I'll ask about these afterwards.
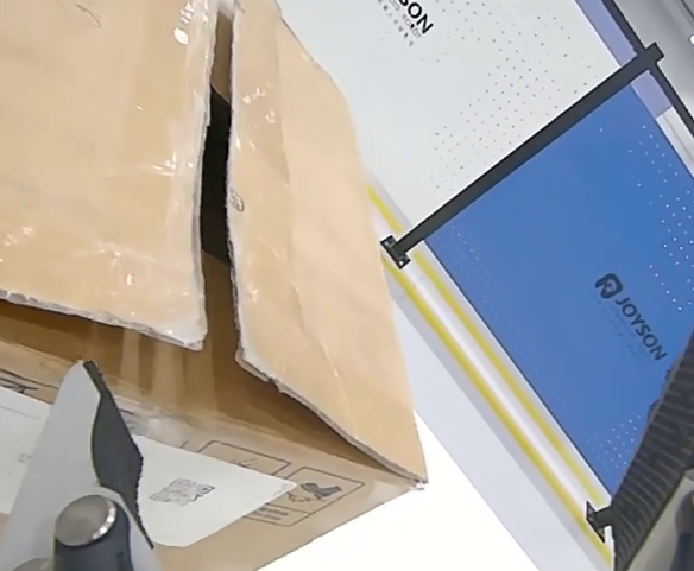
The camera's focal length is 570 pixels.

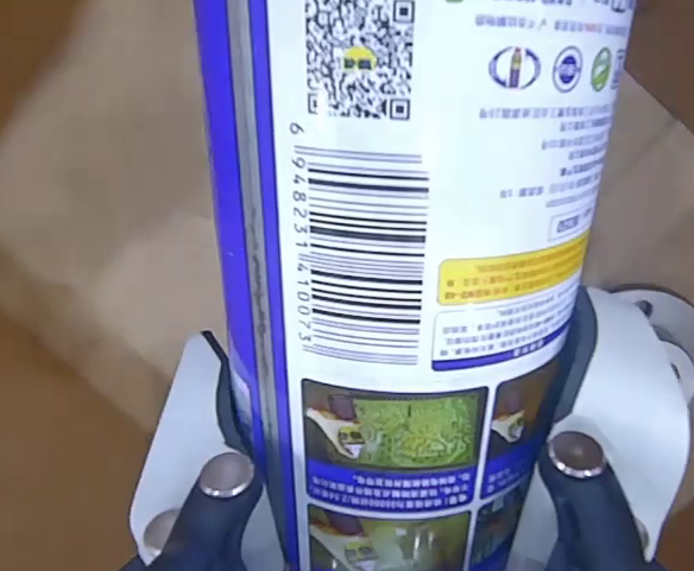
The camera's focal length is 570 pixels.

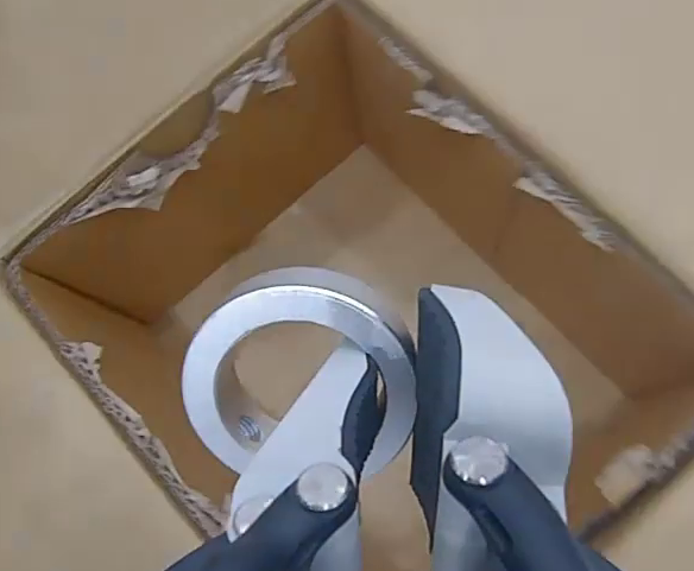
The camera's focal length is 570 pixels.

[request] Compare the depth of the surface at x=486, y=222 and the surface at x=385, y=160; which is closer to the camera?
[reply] the surface at x=486, y=222
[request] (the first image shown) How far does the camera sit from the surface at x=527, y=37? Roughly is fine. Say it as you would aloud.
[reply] one hundred ninety-nine centimetres
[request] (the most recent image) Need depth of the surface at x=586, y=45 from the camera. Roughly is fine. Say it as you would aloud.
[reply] twenty-eight centimetres
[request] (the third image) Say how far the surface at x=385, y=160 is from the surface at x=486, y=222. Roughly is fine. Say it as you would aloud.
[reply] eleven centimetres
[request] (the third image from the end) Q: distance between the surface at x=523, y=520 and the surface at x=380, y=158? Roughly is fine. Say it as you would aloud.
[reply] one hundred forty-six centimetres
